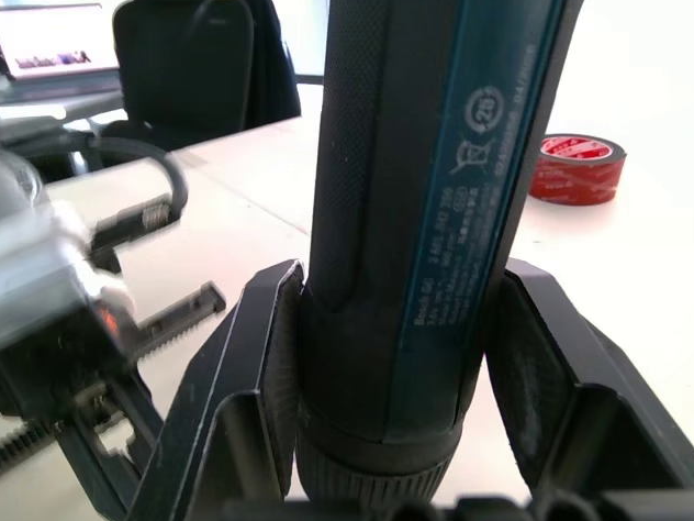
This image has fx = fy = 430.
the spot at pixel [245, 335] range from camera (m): 0.067
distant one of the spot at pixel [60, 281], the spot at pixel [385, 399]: spot at pixel [60, 281]
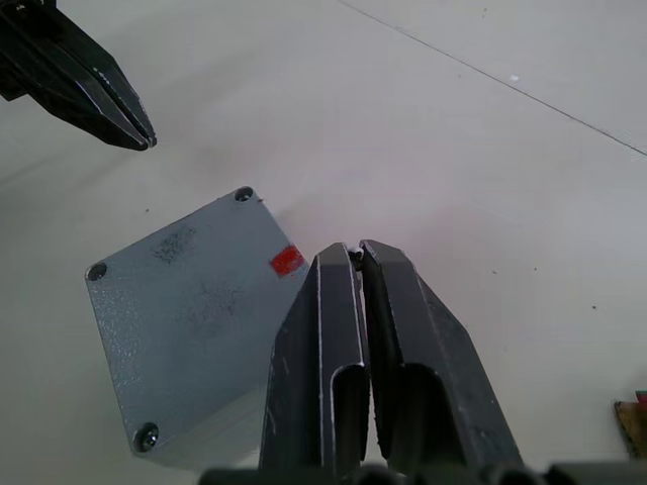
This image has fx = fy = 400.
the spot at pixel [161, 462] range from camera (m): 0.114
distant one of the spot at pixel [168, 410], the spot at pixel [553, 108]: spot at pixel [553, 108]
